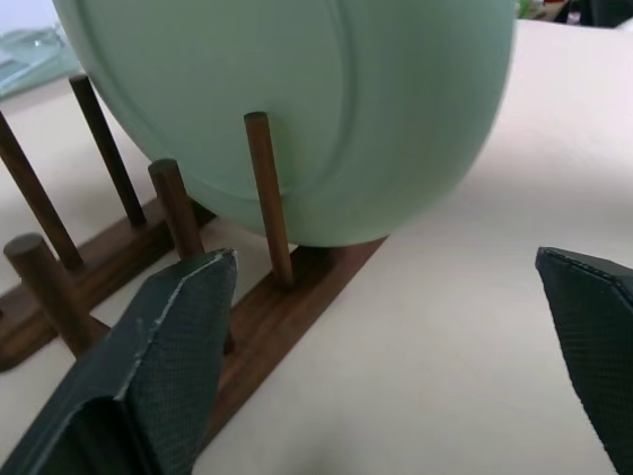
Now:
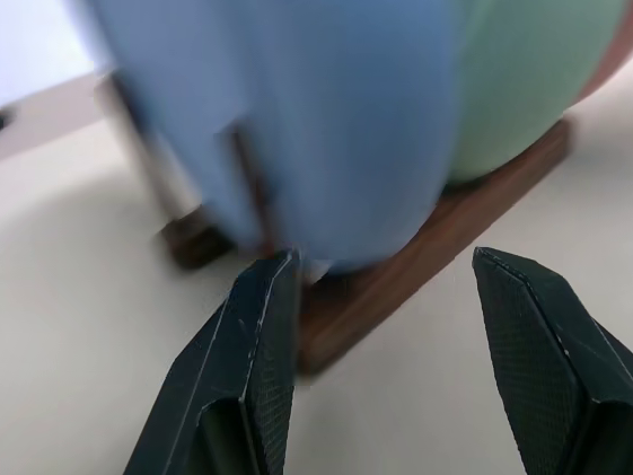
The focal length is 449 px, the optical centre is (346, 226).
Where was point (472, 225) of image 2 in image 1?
[323, 290]
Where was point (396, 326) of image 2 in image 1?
[246, 420]
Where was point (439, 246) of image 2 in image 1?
[289, 320]
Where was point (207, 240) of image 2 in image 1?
[15, 336]
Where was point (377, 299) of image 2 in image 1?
[223, 394]
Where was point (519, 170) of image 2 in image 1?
hidden
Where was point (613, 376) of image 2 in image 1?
on the gripper
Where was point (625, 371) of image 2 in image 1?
on the gripper
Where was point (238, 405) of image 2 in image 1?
on the gripper
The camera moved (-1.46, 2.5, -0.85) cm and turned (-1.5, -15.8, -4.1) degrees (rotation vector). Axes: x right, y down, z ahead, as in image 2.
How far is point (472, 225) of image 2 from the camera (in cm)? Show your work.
In image 1: (323, 290)
Lens distortion: small
Corrected for the turn = (323, 290) rotated by (1.5, 15.8, 4.1) degrees = (444, 282)
Disparity in y = 282 - 225 = 57 px
Pixels from centre = 282 - 226 = 56 px
Depth = (focal length * move down - pixels from centre * move ahead) / disparity = (449 * 2.5 - 56 * (-0.85)) / 57 = (1122.5 - (-47.6)) / 57 = 1170.1 / 57 = 20.5 cm
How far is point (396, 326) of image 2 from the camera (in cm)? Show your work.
In image 1: (246, 420)
Lens distortion: small
Corrected for the turn = (246, 420) rotated by (1.5, 15.8, 4.1) degrees = (359, 398)
Disparity in y = 398 - 326 = 72 px
Pixels from centre = 398 - 226 = 172 px
Depth = (focal length * move down - pixels from centre * move ahead) / disparity = (449 * 2.5 - 172 * (-0.85)) / 72 = (1122.5 - (-146.2)) / 72 = 1268.7 / 72 = 17.6 cm
